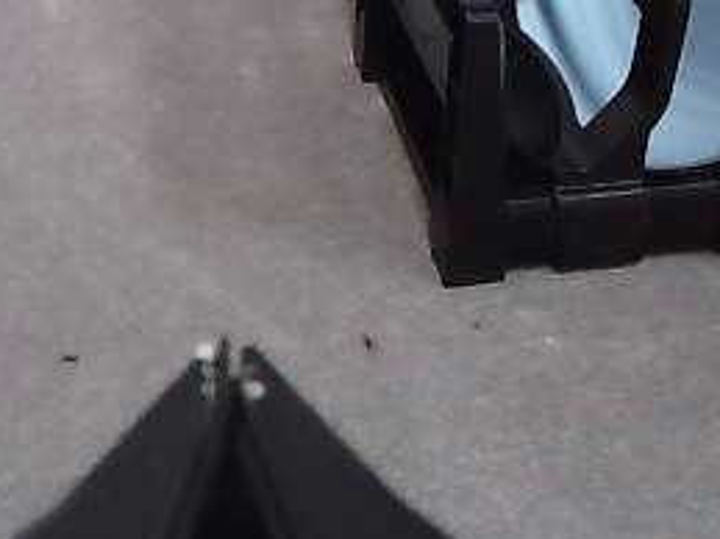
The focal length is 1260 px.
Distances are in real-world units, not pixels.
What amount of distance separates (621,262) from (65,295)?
0.144m

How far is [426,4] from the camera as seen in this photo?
0.340 metres

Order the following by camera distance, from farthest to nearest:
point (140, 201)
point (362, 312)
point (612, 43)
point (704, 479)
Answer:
point (612, 43)
point (140, 201)
point (362, 312)
point (704, 479)

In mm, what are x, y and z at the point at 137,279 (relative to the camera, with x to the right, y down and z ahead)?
(-58, 3, 328)

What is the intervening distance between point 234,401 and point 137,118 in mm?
283

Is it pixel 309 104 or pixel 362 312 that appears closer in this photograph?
pixel 362 312

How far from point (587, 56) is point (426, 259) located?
3.73 inches

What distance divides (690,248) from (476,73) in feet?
0.284

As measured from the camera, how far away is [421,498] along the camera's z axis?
276mm

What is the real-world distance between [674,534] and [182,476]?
191mm

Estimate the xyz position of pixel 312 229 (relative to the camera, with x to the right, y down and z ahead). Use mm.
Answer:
(-13, -11, 347)

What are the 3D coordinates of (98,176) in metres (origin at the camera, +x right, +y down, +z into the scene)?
(-0.076, -0.027, 0.363)

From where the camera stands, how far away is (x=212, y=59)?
416 millimetres

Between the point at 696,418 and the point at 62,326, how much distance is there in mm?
150

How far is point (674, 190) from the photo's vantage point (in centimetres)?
32.9

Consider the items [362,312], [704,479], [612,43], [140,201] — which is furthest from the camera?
[612,43]

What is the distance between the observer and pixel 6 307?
12.47 inches

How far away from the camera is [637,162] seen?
32.8 cm

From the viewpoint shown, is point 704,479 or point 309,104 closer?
point 704,479

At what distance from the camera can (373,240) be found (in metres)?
0.344

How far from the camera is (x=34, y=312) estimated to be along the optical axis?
1.038 feet

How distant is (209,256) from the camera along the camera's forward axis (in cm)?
33.6
